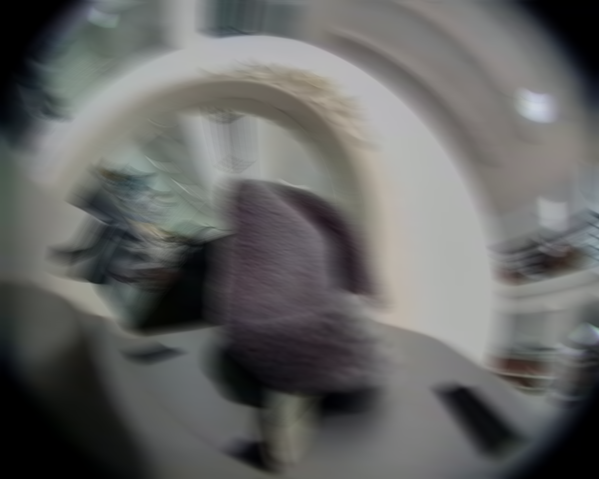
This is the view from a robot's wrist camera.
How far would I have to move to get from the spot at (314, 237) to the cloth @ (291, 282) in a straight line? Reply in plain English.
The distance is about 1.1 in.
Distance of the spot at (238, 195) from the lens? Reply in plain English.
Looks like 3.1 in.
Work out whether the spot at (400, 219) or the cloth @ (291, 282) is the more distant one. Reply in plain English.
The spot at (400, 219) is the farther one.
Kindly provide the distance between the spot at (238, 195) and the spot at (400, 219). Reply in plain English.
5.5 in or so.
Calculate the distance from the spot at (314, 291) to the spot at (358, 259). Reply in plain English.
About 1.3 in, straight-line.
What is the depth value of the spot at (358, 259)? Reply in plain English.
Depth: 3.2 in.
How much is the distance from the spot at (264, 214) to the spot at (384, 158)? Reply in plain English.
About 6.2 in apart.
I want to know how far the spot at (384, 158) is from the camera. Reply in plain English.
The camera is 5.6 in from the spot at (384, 158).
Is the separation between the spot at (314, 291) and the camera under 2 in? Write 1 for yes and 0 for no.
0
